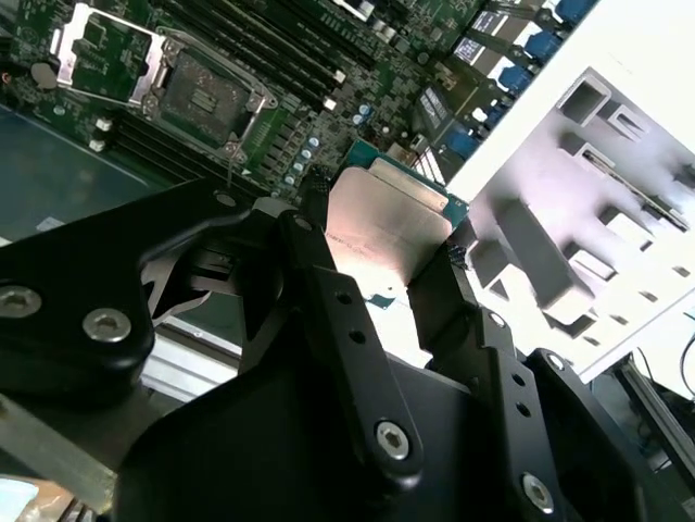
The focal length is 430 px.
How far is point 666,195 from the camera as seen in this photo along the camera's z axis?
0.396m

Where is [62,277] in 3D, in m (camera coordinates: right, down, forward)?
(-0.044, 0.003, 0.067)

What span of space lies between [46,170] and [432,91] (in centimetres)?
29.4

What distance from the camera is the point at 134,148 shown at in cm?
36.8

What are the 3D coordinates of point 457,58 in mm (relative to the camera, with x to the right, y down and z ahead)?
(79, -141, 301)

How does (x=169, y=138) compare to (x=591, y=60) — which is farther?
(x=169, y=138)

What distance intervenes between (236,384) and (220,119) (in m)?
0.326

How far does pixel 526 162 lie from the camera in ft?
1.264

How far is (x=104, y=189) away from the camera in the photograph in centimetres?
34.2

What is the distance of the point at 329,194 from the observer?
135 mm

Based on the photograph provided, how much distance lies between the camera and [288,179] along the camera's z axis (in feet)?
1.228

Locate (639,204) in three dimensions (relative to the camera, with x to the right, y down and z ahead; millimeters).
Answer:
(277, -51, 402)

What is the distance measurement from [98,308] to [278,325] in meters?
0.036

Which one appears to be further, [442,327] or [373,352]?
[442,327]

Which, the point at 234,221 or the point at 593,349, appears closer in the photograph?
the point at 234,221

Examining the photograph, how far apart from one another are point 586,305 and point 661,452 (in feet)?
7.433

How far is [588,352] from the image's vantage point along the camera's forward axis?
51.7 centimetres

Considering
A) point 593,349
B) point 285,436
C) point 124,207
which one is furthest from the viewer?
point 593,349

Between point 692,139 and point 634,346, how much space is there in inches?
9.87

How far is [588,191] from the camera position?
0.398 metres

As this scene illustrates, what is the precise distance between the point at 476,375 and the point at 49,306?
0.271 ft

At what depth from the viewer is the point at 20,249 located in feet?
0.223

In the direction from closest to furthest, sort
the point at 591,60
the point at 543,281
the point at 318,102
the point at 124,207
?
the point at 124,207 < the point at 591,60 < the point at 543,281 < the point at 318,102
